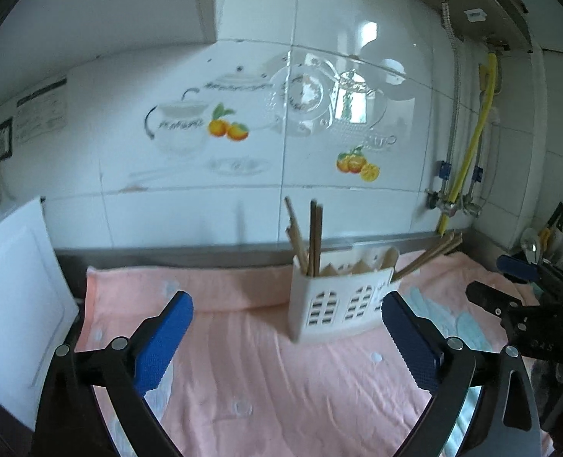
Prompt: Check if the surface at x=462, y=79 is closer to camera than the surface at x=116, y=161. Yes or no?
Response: No.

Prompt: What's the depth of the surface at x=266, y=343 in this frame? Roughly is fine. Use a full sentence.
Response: Relative to the camera, the surface at x=266, y=343 sits at a depth of 14 inches.

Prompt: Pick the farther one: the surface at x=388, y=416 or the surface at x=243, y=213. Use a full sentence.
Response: Depth comparison of the surface at x=388, y=416 and the surface at x=243, y=213: the farther is the surface at x=243, y=213.

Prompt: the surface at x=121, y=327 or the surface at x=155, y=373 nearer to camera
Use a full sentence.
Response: Depth-wise, of the surface at x=121, y=327 and the surface at x=155, y=373, the nearer is the surface at x=155, y=373.

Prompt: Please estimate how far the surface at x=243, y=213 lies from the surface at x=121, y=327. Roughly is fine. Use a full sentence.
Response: A string stretched from the surface at x=243, y=213 to the surface at x=121, y=327 would measure 13 inches.

